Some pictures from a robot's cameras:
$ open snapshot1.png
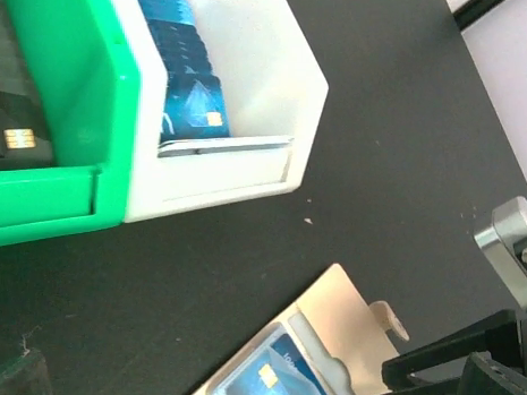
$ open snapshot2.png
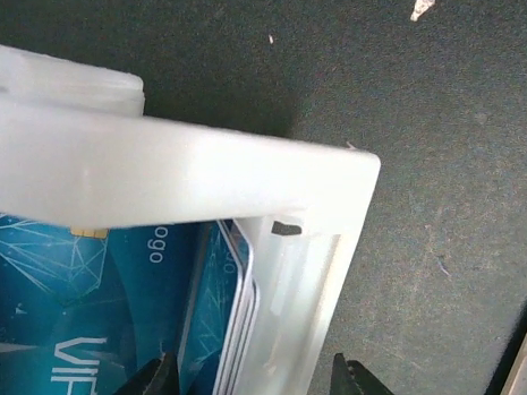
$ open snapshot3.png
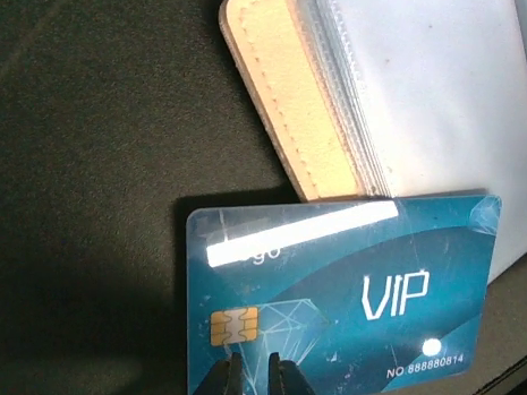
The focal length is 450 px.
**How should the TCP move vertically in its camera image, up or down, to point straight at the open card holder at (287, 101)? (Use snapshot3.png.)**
Up

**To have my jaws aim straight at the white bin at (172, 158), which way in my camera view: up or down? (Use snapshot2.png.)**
Up

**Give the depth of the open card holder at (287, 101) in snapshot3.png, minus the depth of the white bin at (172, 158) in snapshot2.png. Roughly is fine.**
33 mm

